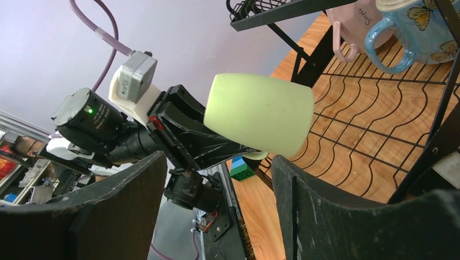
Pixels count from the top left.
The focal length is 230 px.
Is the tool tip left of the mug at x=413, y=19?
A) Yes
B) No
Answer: A) Yes
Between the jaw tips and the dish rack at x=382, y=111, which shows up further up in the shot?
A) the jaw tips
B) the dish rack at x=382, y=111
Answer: B) the dish rack at x=382, y=111
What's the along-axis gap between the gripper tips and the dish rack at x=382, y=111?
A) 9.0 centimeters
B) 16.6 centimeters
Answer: B) 16.6 centimeters
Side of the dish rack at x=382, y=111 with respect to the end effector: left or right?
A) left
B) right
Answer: B) right
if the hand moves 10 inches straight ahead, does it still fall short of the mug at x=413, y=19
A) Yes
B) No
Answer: B) No
